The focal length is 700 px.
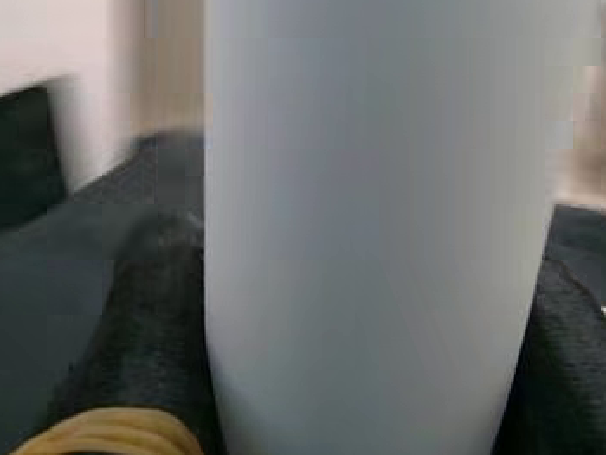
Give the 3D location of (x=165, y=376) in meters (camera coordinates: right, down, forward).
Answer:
(-0.012, 0.013, 0.061)

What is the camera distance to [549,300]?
0.071 metres

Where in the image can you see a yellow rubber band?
(109, 448)

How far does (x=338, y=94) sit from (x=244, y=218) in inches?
0.50

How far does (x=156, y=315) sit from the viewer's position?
67 millimetres

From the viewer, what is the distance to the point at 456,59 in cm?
5.4

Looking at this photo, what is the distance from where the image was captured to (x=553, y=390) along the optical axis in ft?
0.209

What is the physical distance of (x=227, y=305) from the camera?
0.062 meters

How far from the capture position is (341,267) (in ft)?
0.181

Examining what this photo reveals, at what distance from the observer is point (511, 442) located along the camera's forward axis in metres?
0.067

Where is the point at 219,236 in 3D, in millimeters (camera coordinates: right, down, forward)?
(-7, 1, 61)

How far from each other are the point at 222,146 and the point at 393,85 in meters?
0.015

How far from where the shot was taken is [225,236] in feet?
0.197

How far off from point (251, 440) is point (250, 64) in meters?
0.033
